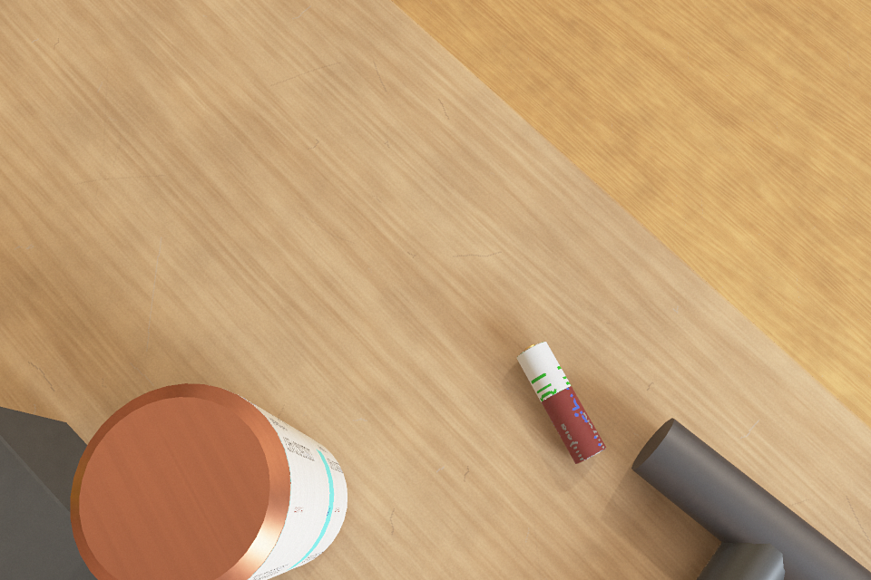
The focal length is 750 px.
Question: Camera-to-point [250, 60] range?
Options: 0.54 metres | 0.36 metres
Answer: 0.36 metres

Question: Which one is closer up, the battery near [561, 402] or the can near [202, 490]?
Options: the battery | the can
Answer: the can

Question: What depth does the camera see point [240, 488] at?
Options: 0.78 metres | 0.18 metres | 0.37 metres
Answer: 0.18 metres

